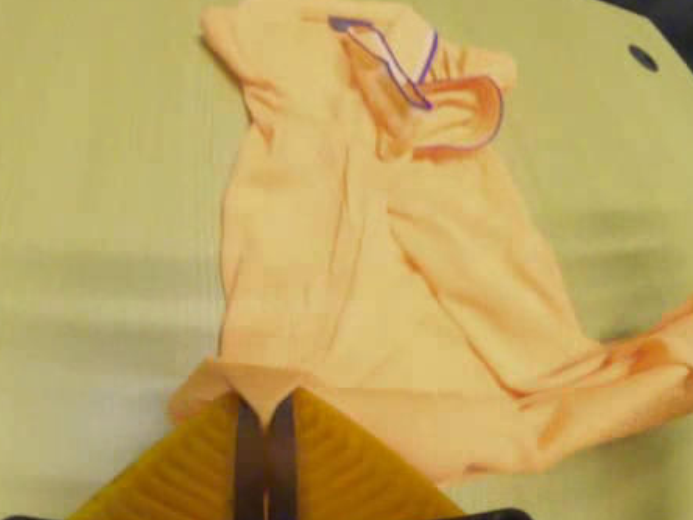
The point at (x=167, y=95) — depth? Answer in a sentence.

From where the picture was taken, the point at (x=167, y=95) is about 13.6in away.

What's the depth of the point at (x=16, y=302) in this frame? Answer in a sentence.

The photo places the point at (x=16, y=302) at a depth of 9.7in.

I need the actual distance from the point at (x=165, y=215) to the point at (x=514, y=117), not the on-screen one. Answer in a sentence.

The actual distance between the point at (x=165, y=215) and the point at (x=514, y=117) is close to 13.2in.

How long would a straight line from the point at (x=352, y=500) to the point at (x=2, y=486) be? Answer in a sentence.

Taking depth into account, the point at (x=352, y=500) and the point at (x=2, y=486) are 8.8in apart.

Using depth, how far is the point at (x=246, y=254) from the point at (x=167, y=95)? Answer in a sentence.

Taking depth into account, the point at (x=246, y=254) and the point at (x=167, y=95) are 6.6in apart.

camera to the point at (x=165, y=215) distance pls
Answer in a sentence.

The distance from the camera to the point at (x=165, y=215) is 11.8in.

Looking at this photo, is the point at (x=2, y=486) or the point at (x=352, y=500) farther from where the picture was taken? Answer in a sentence.

In terms of distance to the camera, between the point at (x=2, y=486) and the point at (x=352, y=500) the larger belongs to the point at (x=2, y=486).

